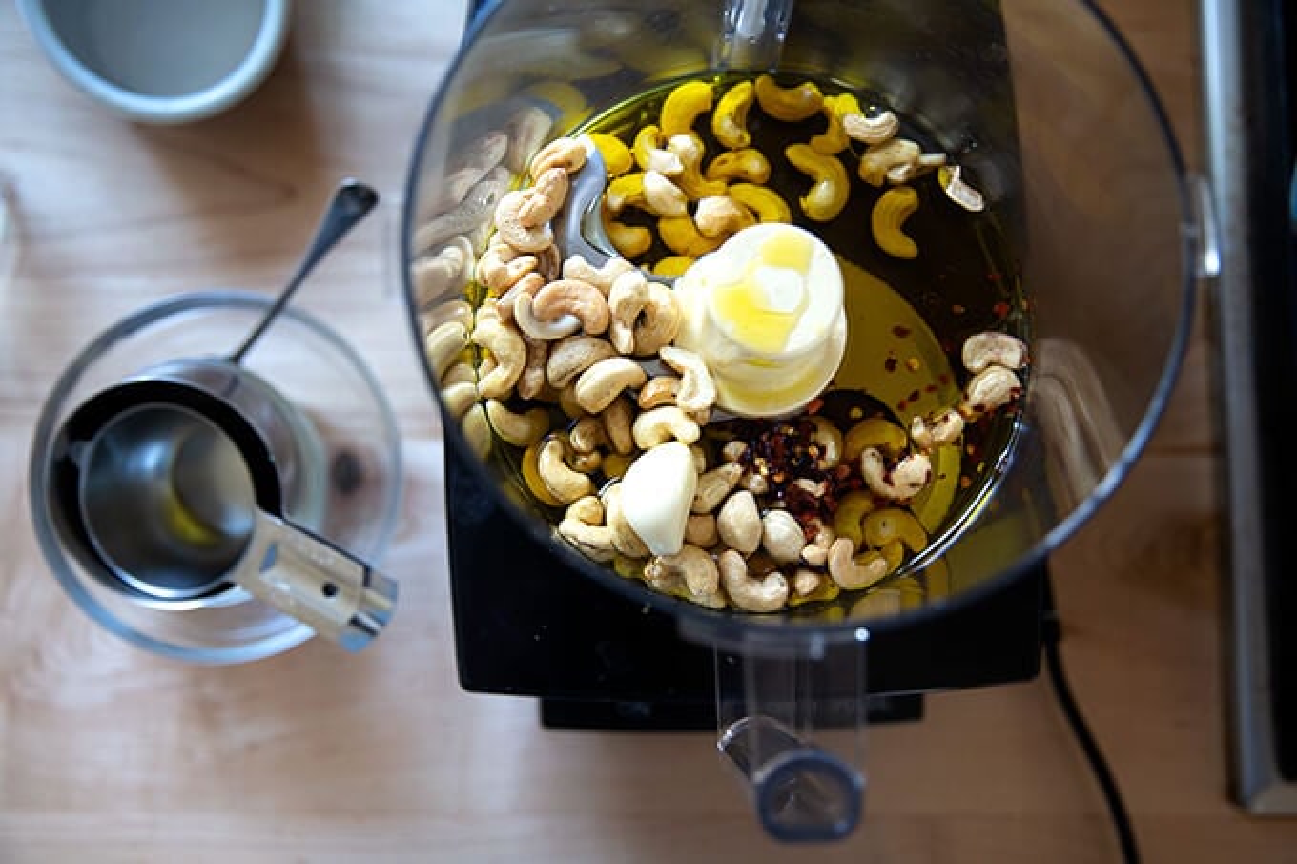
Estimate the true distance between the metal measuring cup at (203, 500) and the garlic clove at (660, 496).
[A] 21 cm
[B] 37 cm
A
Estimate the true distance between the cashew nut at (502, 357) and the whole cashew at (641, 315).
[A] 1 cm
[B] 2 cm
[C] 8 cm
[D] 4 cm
D
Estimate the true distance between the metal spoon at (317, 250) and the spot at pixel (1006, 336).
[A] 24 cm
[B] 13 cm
A
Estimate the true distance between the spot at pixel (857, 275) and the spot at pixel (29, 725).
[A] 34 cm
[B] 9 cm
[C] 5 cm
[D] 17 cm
A
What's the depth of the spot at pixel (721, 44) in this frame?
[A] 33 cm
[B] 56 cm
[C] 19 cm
B
